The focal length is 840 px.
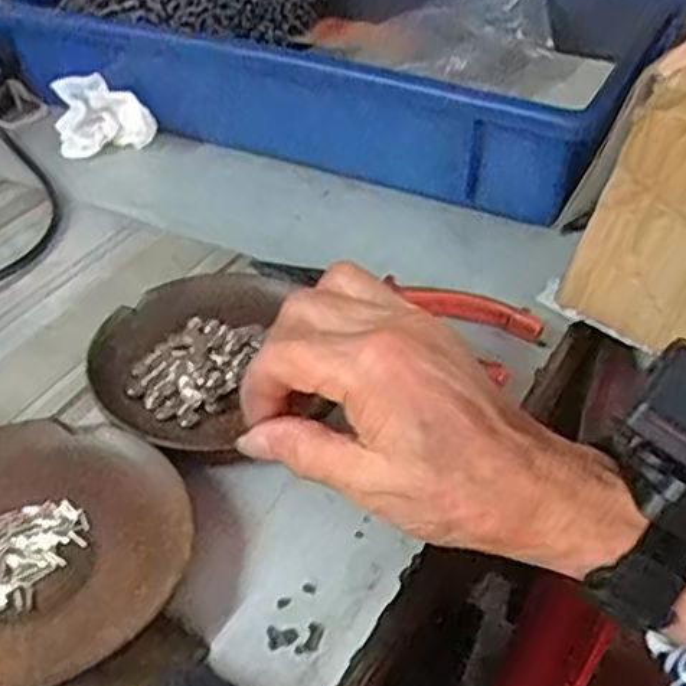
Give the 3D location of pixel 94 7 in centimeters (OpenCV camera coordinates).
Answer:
(-16.0, -21.6, 53.5)

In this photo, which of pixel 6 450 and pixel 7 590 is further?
pixel 6 450

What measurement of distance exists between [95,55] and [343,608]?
42.5 centimetres

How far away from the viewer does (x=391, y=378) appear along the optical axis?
0.267m

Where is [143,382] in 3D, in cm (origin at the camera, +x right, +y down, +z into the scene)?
(-8.6, 1.7, 36.1)

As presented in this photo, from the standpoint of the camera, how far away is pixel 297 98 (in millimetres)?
500

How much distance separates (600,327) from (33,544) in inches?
10.43

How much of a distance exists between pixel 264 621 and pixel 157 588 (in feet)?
0.123

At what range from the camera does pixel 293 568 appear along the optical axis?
0.298 metres

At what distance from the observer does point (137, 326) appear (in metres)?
0.386

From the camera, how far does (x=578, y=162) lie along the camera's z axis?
438 mm

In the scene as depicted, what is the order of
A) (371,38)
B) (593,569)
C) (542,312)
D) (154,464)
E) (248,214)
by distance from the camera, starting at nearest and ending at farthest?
(593,569), (154,464), (542,312), (248,214), (371,38)

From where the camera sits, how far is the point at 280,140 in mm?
530

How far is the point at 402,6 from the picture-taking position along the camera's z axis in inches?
27.33

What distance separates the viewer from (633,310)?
1.272 ft

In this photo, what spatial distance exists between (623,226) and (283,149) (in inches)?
9.07

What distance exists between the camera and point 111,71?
55.8cm

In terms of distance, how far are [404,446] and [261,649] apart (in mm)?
81

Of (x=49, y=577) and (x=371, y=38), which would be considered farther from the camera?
(x=371, y=38)

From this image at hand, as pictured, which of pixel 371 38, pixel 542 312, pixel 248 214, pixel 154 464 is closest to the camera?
pixel 154 464

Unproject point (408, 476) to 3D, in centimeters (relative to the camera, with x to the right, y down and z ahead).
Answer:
(2.1, 4.3, 27.0)

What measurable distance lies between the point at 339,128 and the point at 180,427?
0.771ft

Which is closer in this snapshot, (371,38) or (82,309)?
(82,309)
